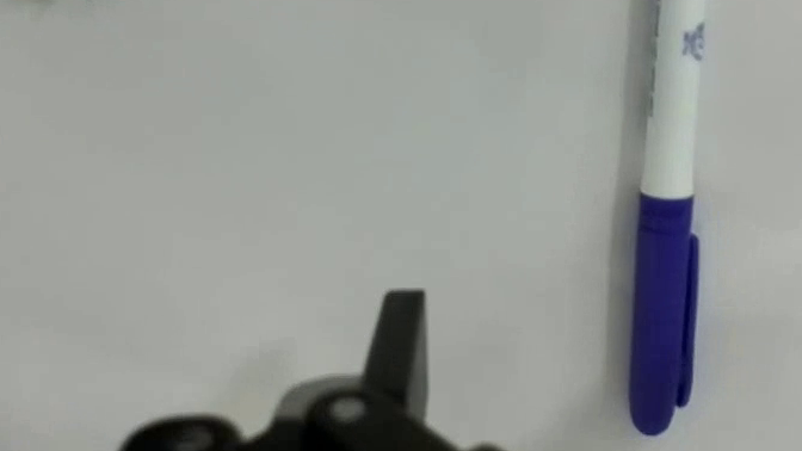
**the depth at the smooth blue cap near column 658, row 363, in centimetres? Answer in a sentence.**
From the viewpoint of this photo, the smooth blue cap near column 658, row 363 is 21.9 cm away.

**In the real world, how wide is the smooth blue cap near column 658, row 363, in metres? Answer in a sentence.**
To fit around the smooth blue cap near column 658, row 363, the fingers should spread 0.017 m.

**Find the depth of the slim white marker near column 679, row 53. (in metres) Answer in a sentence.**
From the lens, the slim white marker near column 679, row 53 is about 0.196 m away.

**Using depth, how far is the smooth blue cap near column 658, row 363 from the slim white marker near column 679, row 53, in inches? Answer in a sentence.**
The slim white marker near column 679, row 53 lies at a distance from the smooth blue cap near column 658, row 363 of about 3.0 in.

